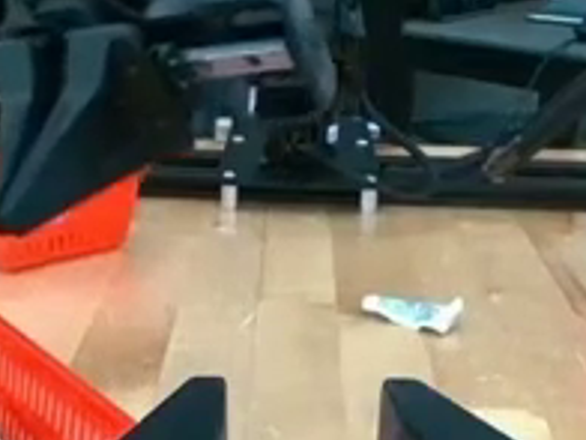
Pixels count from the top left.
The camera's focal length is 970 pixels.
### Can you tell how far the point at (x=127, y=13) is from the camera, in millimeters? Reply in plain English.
From the viewpoint of this photo, the point at (x=127, y=13) is 367 millimeters away.

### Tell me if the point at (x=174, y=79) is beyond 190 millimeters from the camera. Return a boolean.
true

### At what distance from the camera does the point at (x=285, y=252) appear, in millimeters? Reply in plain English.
From the viewpoint of this photo, the point at (x=285, y=252) is 659 millimeters away.

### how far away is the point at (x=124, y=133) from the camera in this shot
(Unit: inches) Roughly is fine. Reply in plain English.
In this image, the depth of the point at (x=124, y=133) is roughly 14 inches.

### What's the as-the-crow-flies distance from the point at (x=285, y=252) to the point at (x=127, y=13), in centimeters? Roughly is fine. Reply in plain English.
The distance from the point at (x=285, y=252) to the point at (x=127, y=13) is 31 centimeters.

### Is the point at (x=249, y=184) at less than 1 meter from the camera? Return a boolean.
true

